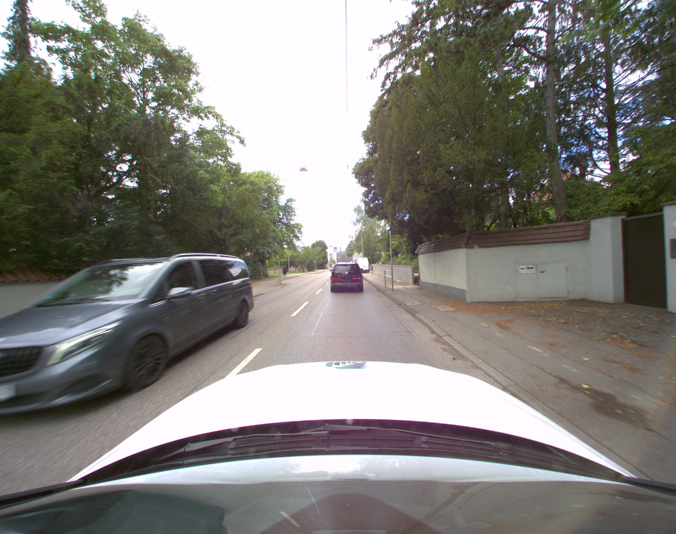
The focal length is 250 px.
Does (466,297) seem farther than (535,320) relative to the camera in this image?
Yes

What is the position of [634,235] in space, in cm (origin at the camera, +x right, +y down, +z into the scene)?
(708, -71, 612)

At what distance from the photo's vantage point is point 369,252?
60982mm

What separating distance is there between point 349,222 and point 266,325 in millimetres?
56469

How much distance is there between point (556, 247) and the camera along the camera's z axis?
736 cm

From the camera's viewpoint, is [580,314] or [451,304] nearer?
[580,314]

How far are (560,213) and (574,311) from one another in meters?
5.02

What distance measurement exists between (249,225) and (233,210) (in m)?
1.89

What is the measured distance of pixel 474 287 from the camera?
818cm

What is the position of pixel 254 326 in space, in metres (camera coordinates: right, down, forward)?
(-2.17, 1.48, 6.22)

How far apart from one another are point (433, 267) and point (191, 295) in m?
9.57

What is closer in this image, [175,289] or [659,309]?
[175,289]

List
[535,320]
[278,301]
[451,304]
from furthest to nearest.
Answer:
[278,301], [451,304], [535,320]

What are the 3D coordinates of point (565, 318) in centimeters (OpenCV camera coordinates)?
(478, 111, 542)

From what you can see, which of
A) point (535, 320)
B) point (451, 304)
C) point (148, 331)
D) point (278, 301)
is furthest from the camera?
point (278, 301)

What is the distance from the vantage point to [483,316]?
5972mm

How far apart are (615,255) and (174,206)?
46.9 ft

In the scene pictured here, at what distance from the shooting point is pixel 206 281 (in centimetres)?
491

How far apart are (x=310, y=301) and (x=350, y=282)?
11.8ft

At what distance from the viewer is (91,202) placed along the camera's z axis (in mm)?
8331

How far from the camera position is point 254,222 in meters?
23.5

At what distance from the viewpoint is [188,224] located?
11836 millimetres

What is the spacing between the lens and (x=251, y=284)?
741cm
